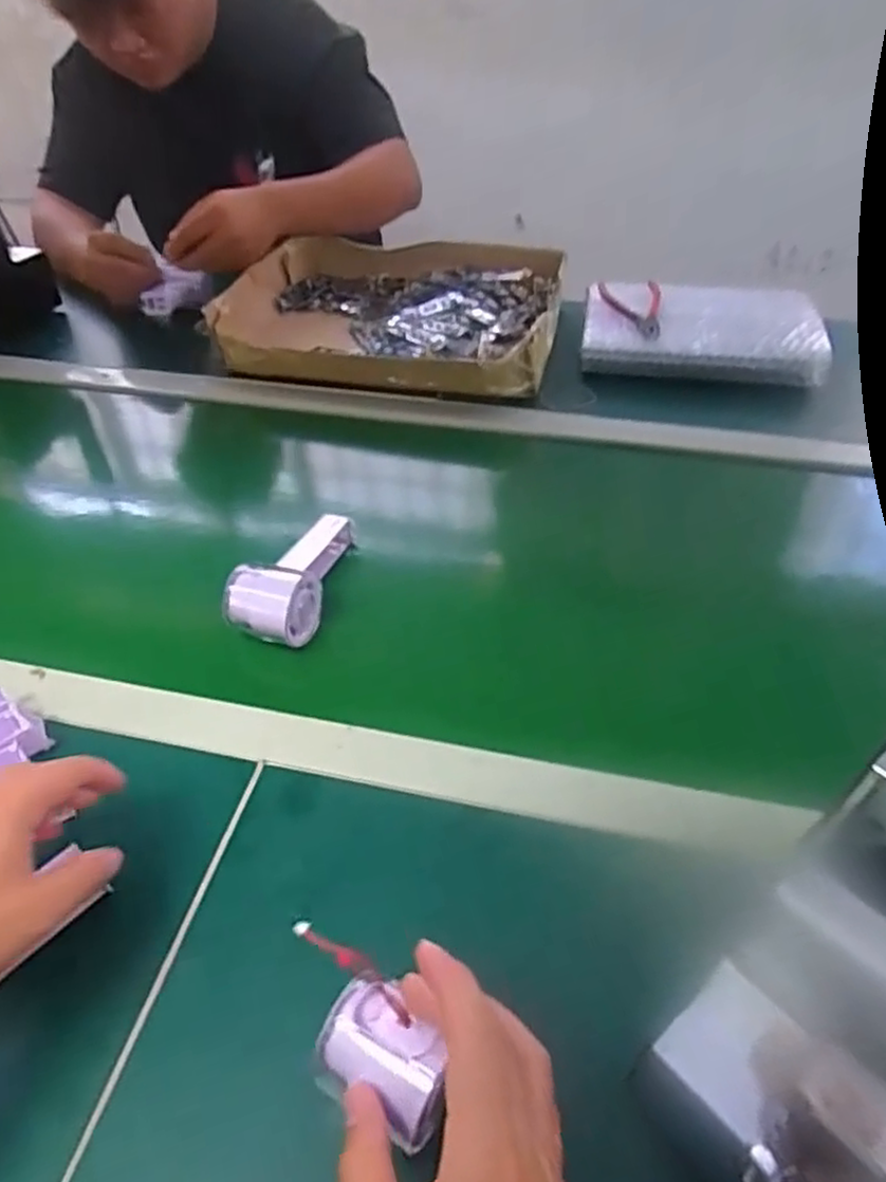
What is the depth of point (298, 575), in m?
0.586
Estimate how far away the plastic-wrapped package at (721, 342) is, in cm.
88.4
